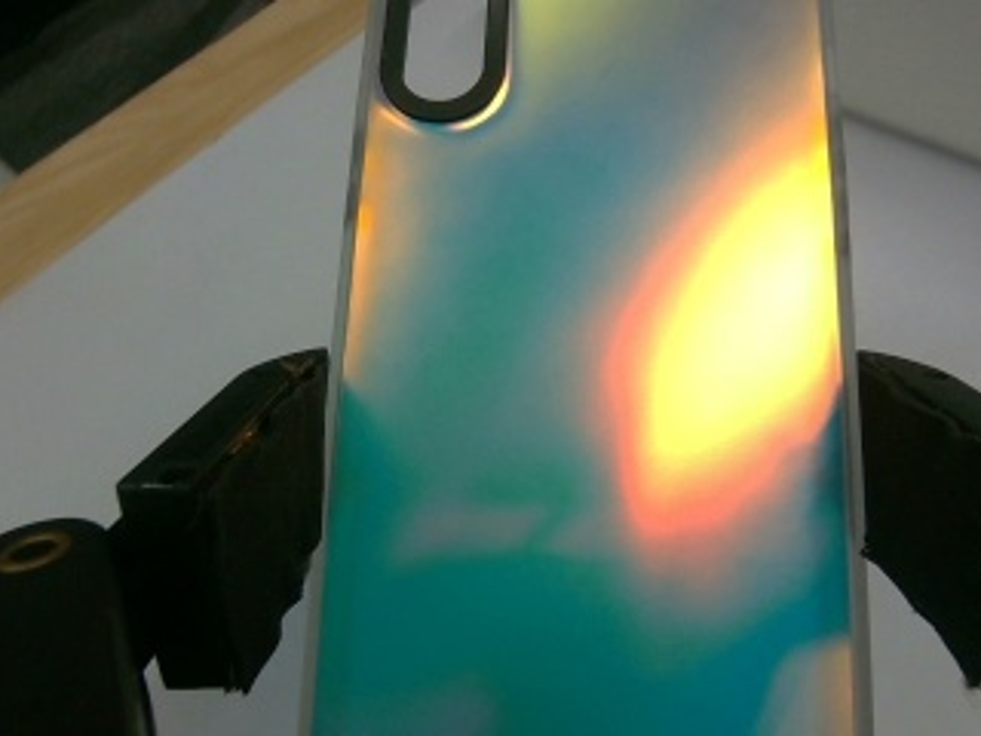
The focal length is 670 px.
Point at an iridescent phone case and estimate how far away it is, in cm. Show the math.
Position in the image: (587, 415)
Endpoints: (332, 368), (853, 368)
Apparent span = 853 - 332 = 521 px
Real span ≈ 6.6 cm
Distance from the camera = focal length * real span / apparent span = 670 * 6.6 / 521 = 8.5 cm
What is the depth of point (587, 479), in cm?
8.1
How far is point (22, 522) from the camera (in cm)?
21.9
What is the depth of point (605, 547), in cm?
7.9
